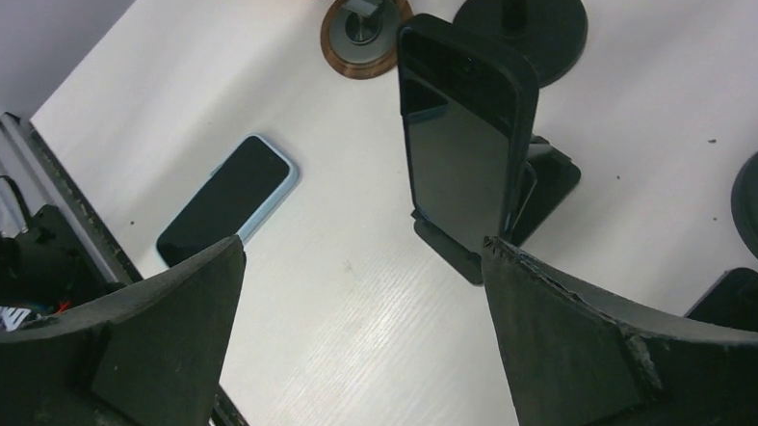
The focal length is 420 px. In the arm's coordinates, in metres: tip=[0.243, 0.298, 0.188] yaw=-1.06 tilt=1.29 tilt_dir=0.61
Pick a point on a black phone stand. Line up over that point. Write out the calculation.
Black phone stand: pixel (550, 163)
Spot straight below the gripper: (440, 307)
Error right in the image ≈ 0.088 m
Error up in the image ≈ 0.096 m
Image right, in the arm's axes = (cos(yaw), sin(yaw)) = (cos(-1.06), sin(-1.06)) = (0.489, -0.872)
Image up, in the arm's axes = (-sin(yaw), cos(yaw)) = (0.872, 0.489)
Move = error right · image right + error up · image up = 0.088 · (0.489, -0.872) + 0.096 · (0.872, 0.489) = (0.127, -0.030) m
Goal = tip + move = (0.243, 0.298) + (0.127, -0.030) = (0.370, 0.268) m
Distance to move = √(0.127² + (-0.030)²) = 0.130 m
Lined up already (within 0.02 m)? 0.130 ≥ 0.02, so no
